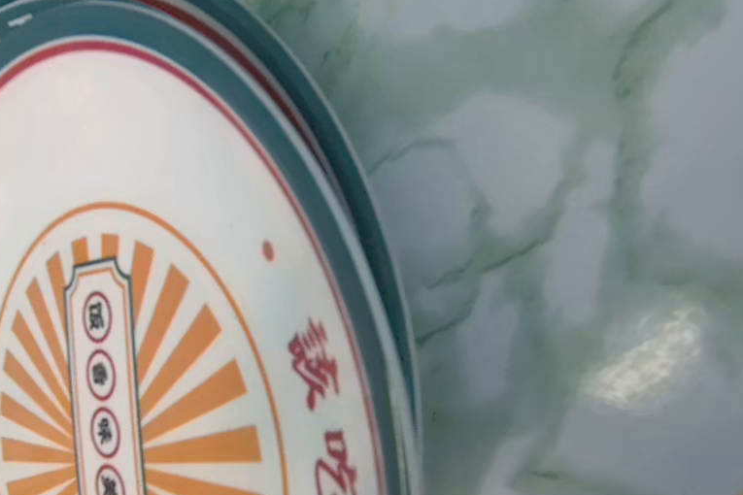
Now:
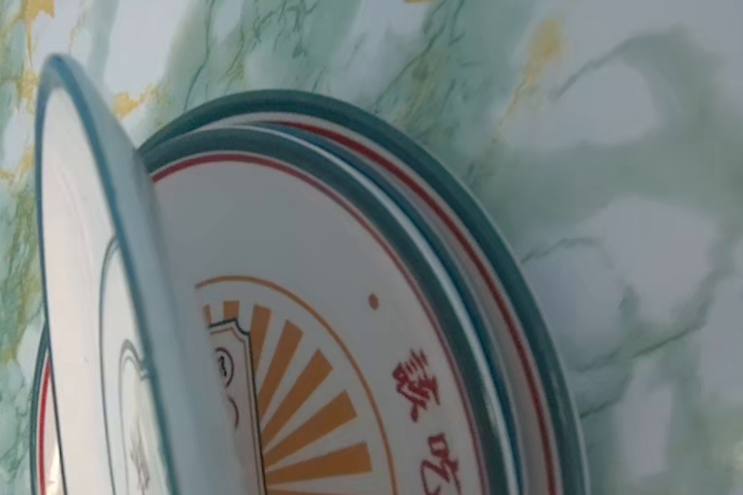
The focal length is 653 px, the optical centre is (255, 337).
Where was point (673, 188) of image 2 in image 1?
[529, 84]
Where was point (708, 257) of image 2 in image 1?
[559, 163]
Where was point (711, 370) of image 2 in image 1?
[554, 286]
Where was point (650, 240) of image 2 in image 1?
[503, 142]
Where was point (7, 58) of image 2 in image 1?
out of view
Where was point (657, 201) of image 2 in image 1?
[512, 98]
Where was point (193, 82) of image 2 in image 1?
out of view
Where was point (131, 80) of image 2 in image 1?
out of view
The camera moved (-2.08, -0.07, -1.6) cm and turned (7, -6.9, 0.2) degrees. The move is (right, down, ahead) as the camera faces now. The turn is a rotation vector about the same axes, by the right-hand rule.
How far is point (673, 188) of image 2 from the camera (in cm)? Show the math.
In image 1: (529, 84)
Lens distortion: small, but non-square pixels can throw off triangulation
Depth by eye: about 13.3 cm
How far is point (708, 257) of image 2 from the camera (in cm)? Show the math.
In image 1: (559, 163)
Lens distortion: small, but non-square pixels can throw off triangulation
Depth by eye: about 12.9 cm
